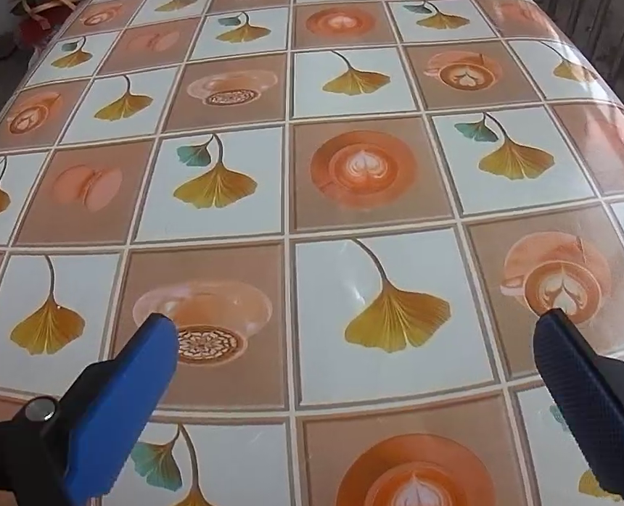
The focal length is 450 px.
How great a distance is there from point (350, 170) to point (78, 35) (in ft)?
1.316

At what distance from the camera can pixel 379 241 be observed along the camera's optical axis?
0.249 meters

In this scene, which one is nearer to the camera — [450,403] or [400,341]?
[450,403]

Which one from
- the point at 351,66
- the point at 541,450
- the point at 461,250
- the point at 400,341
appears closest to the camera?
the point at 541,450

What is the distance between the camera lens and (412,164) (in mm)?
278

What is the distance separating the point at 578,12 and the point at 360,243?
1395mm

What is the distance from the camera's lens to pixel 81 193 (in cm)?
28.6

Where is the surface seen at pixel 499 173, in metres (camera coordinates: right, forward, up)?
(0.121, 0.267, 0.050)

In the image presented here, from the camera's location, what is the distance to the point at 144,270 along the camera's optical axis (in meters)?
0.248

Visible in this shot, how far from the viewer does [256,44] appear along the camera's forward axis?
1.245ft

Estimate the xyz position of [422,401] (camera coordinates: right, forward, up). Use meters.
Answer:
(0.050, 0.196, -0.070)

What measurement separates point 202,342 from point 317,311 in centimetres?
6.1

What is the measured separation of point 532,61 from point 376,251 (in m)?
0.244

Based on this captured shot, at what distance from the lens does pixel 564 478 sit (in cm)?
16.2

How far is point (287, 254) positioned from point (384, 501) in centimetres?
13.9

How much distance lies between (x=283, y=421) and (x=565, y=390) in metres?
0.137

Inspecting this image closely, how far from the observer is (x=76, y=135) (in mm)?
324

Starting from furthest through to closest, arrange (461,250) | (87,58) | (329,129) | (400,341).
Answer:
(87,58)
(329,129)
(461,250)
(400,341)

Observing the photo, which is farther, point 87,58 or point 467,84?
point 87,58

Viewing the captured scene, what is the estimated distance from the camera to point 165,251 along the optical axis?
25.5 cm

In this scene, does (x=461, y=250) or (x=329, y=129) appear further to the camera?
(x=329, y=129)

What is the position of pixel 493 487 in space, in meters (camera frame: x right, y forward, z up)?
(0.077, 0.168, -0.108)

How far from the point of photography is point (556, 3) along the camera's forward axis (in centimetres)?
120.5
